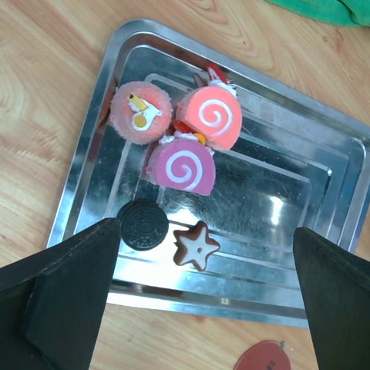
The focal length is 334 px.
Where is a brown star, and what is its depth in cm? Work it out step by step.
Position in the image: (196, 245)
Edges: (196, 269), (197, 222)
Size in the image = sqrt((197 - 196)^2 + (269 - 222)^2) = 47 px
Actual size ≈ 4.8 cm
Distance from the camera = focal length * actual size / size in the image = 334 * 4.8 / 47 = 34.1 cm
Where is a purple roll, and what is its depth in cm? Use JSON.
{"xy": [182, 165], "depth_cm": 29.6}
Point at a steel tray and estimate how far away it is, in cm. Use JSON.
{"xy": [337, 154], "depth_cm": 40.5}
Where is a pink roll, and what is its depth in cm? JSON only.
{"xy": [210, 115], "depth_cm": 29.9}
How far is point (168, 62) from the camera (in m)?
0.31
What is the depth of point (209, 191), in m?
0.31
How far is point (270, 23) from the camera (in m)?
0.35
